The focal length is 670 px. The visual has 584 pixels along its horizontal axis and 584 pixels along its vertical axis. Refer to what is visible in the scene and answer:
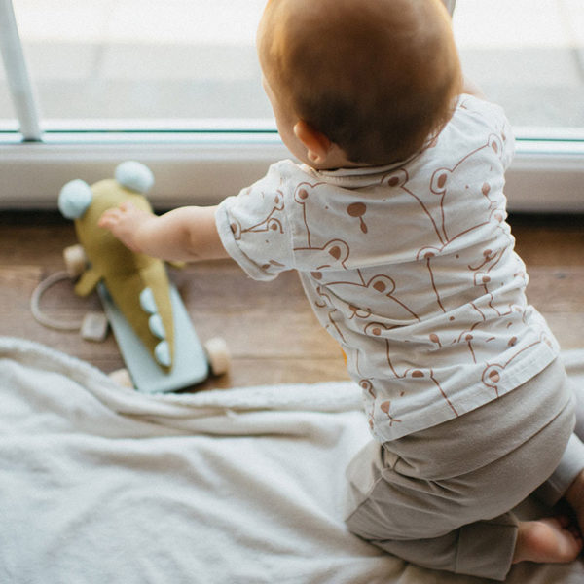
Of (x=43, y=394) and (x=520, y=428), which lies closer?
(x=520, y=428)

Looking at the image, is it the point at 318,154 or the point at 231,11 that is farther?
the point at 231,11

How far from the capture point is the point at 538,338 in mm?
746

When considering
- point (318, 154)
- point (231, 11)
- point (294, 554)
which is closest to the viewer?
point (318, 154)

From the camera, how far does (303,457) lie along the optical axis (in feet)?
3.19

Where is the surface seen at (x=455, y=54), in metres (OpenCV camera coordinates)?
(0.15, -0.22, 0.61)

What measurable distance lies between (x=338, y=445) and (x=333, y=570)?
0.18 meters

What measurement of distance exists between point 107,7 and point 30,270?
1.50ft

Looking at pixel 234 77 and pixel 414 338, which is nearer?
pixel 414 338

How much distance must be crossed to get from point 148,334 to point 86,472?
22 centimetres

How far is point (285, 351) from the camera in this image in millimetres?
1111

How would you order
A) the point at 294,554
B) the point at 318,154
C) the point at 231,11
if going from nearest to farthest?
the point at 318,154, the point at 294,554, the point at 231,11

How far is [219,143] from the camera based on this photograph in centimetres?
113

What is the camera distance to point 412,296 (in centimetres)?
70

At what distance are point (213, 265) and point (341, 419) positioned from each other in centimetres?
38

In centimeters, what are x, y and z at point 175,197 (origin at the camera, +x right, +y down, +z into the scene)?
(-20, -17, 118)

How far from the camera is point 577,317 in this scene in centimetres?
116

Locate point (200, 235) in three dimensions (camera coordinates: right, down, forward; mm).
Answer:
(-105, -66, 777)

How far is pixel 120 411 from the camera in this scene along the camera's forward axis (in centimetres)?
99

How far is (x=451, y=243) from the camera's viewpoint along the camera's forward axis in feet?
2.25

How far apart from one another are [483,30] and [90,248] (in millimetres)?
729

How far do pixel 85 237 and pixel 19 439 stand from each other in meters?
0.33

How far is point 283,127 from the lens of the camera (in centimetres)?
67
